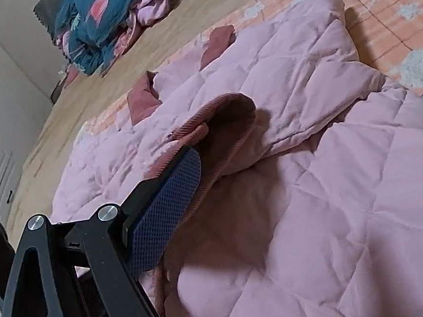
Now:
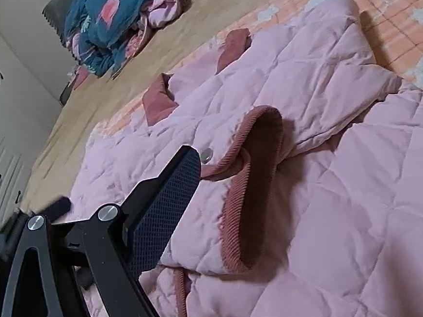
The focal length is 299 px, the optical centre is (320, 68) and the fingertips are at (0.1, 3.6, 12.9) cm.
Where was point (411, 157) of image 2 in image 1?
[393, 159]
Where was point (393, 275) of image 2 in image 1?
[375, 282]
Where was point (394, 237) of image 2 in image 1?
[374, 244]
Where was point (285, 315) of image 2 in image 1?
out of view
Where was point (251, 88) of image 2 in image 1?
[231, 85]
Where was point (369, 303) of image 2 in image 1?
[347, 312]
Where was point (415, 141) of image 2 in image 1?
[398, 142]
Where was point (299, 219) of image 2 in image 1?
[277, 222]
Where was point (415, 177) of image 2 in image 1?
[397, 180]
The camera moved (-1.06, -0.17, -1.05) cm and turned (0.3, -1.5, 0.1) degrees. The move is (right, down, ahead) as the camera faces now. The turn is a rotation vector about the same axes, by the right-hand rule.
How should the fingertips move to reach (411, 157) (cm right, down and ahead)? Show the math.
Same point in image 1: (393, 159)
Lens distortion: small
With the camera's turn undone = (393, 159) rotated by (-0.3, 1.5, -0.1) degrees = (402, 161)
Shift in x = 402 - 411 = -9 px, too small to triangulate
Depth by eye ≈ 19.4 cm
Right of the camera ≈ 6.3 cm
Down from the camera ≈ 6.2 cm
From the fingertips = (right, down, depth) - fingertips = (6.3, 6.2, 19.4) - (0.1, 3.6, 12.9) = (6.2, 2.6, 6.5) cm
Between the fingers? no
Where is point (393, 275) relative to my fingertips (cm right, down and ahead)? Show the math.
Same point in image 1: (375, 282)
Lens distortion: too large to triangulate
Depth by eye ≈ 14.3 cm
Right of the camera ≈ 4.3 cm
Down from the camera ≈ 12.3 cm
From the fingertips = (right, down, depth) - fingertips = (4.3, 12.3, 14.3) - (0.1, 3.6, 12.9) = (4.2, 8.7, 1.4) cm
Between the fingers? no
